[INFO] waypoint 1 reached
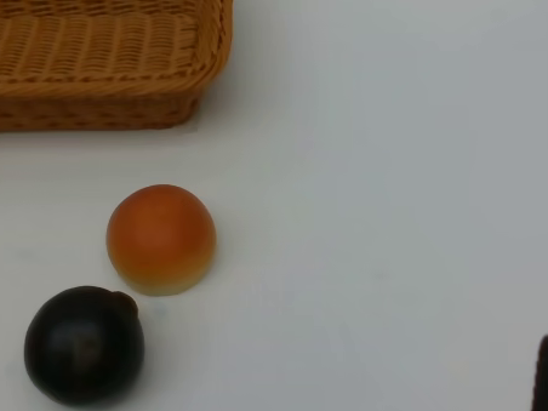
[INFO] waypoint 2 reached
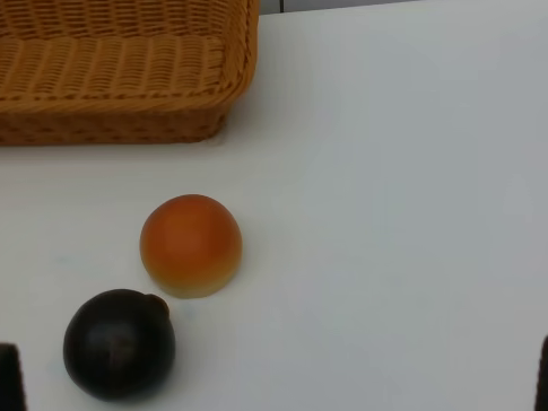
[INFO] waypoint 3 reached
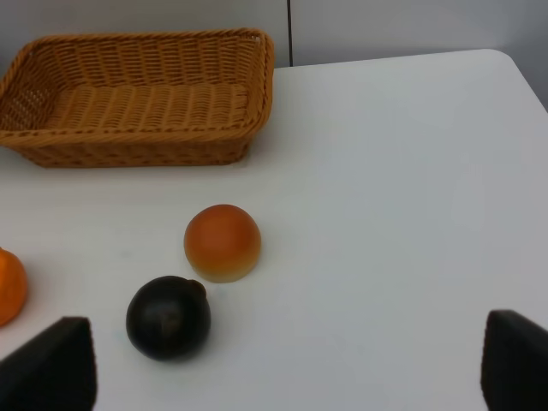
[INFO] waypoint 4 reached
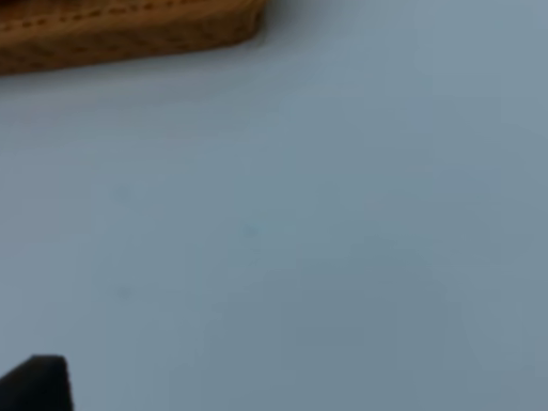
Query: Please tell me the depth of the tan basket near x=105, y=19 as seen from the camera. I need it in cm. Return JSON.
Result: {"answer_cm": 44.4}
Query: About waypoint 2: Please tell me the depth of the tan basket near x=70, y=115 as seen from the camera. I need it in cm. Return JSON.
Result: {"answer_cm": 49.9}
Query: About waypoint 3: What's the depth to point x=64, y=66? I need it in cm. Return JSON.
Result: {"answer_cm": 65.6}
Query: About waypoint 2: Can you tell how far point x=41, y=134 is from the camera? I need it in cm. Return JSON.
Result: {"answer_cm": 53.4}
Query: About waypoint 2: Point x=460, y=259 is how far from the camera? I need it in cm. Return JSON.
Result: {"answer_cm": 46.6}
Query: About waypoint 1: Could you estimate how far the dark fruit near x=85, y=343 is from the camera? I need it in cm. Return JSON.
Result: {"answer_cm": 36.8}
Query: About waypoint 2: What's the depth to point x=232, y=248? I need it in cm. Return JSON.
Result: {"answer_cm": 44.3}
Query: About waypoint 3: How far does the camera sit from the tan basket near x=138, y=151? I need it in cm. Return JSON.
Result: {"answer_cm": 52.5}
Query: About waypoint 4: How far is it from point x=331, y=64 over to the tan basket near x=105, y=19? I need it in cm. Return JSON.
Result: {"answer_cm": 15.9}
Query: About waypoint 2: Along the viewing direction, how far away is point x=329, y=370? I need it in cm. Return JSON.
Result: {"answer_cm": 41.4}
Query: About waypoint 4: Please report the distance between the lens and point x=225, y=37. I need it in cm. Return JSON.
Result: {"answer_cm": 48.7}
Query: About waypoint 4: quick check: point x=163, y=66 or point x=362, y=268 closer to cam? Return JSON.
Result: {"answer": "point x=362, y=268"}
